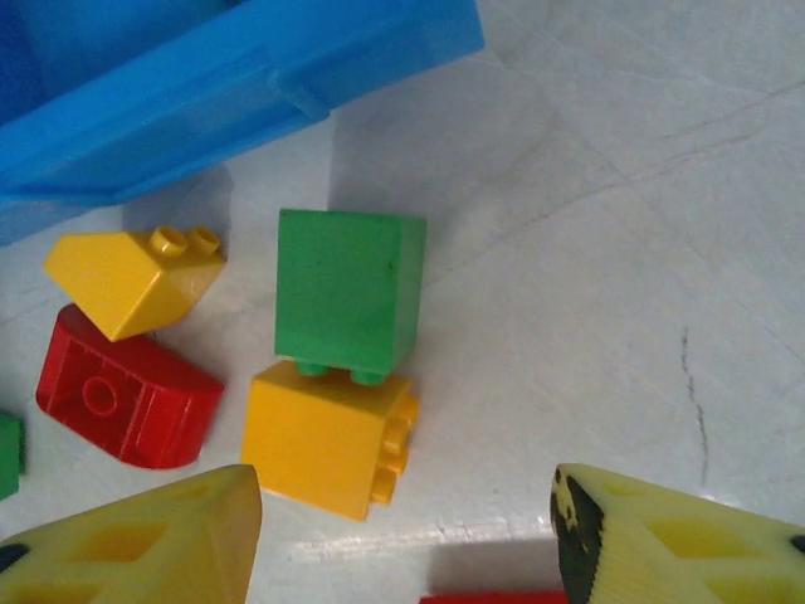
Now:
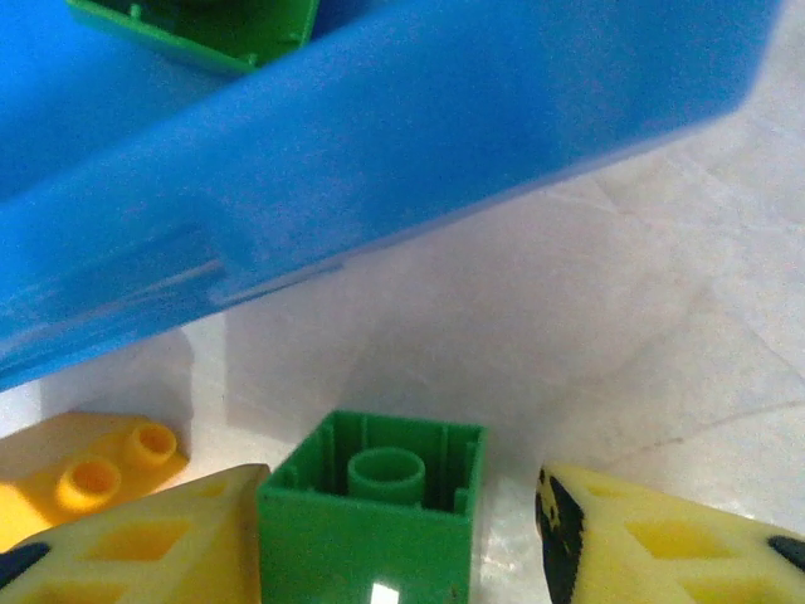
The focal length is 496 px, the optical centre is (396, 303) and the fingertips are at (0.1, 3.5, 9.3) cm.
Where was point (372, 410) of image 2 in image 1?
[354, 210]
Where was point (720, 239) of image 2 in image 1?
[565, 82]
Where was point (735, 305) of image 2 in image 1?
[576, 123]
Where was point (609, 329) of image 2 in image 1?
[502, 144]
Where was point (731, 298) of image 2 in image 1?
[573, 119]
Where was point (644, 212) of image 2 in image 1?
[520, 67]
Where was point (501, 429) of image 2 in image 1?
[434, 218]
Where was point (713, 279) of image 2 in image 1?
[562, 107]
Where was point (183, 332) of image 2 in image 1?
[227, 167]
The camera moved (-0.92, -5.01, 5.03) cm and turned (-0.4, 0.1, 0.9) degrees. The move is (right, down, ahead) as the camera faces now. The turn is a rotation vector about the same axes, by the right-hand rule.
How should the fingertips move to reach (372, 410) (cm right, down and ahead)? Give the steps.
Same point in image 1: (354, 210)
Lens distortion: small
Corrected for the turn = (354, 210) rotated by (0.4, -0.1, -0.9) degrees = (352, 207)
Parallax in y = 207 - 410 = -203 px
Pixels from centre = 207 - 303 = -96 px
Depth = (focal length * move down - pixels from centre * move ahead) / parallax = (496 * (-5.01) - (-96) * 5.03) / (-203) = (-2484.96 - (-482.88)) / (-203) = -2002.08 / (-203) = 9.9 cm
Right of the camera = (x - centre x) * depth / focal length = (372 - 396) * 9.9 / 496 = -0.5 cm
Down from the camera = (y - centre y) * depth / focal length = (410 - 303) * 9.9 / 496 = 2.1 cm
Offset = (right, down, depth) - fingertips = (-0.5, 2.1, 9.9) - (0.1, 3.5, 9.3) = (-0.6, -1.4, 0.6) cm
Between the fingers? maybe
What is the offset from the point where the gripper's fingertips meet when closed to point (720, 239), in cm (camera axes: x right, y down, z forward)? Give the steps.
Same point in image 1: (565, 82)
Lens distortion: small
Corrected for the turn = (565, 82) rotated by (0.4, -0.1, -0.9) degrees = (561, 75)
Parallax in y = 75 - 239 = -164 px
Pixels from centre = 75 - 303 = -228 px
Depth = (focal length * move down - pixels from centre * move ahead) / parallax = (496 * (-5.01) - (-228) * 5.03) / (-164) = (-2484.96 - (-1146.84)) / (-164) = -1338.12 / (-164) = 8.2 cm
Right of the camera = (x - centre x) * depth / focal length = (720 - 396) * 8.2 / 496 = 5.4 cm
Down from the camera = (y - centre y) * depth / focal length = (239 - 303) * 8.2 / 496 = -1.1 cm
Offset = (right, down, depth) - fingertips = (5.4, -1.1, 8.2) - (0.1, 3.5, 9.3) = (5.3, -4.6, -1.1) cm
Between the fingers? no
